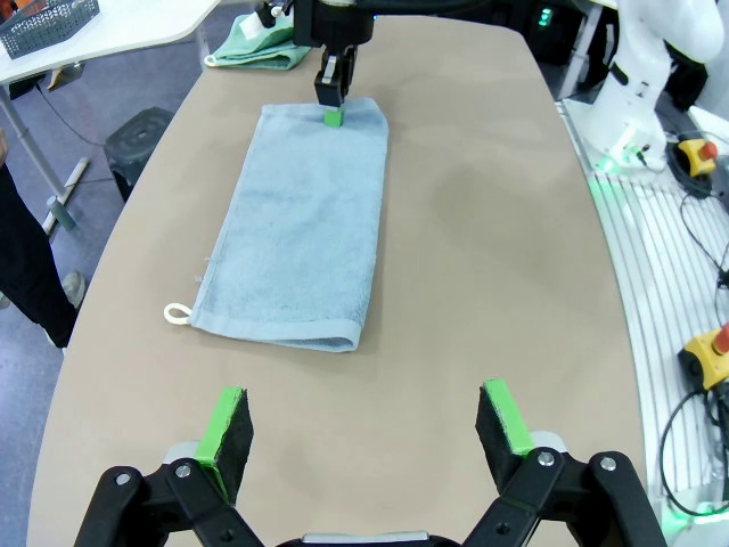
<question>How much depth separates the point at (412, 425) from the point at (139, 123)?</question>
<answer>Roughly 933 mm.</answer>
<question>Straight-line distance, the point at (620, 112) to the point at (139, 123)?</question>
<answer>Roughly 1465 mm.</answer>
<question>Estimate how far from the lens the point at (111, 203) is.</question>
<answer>Roughly 1649 mm.</answer>
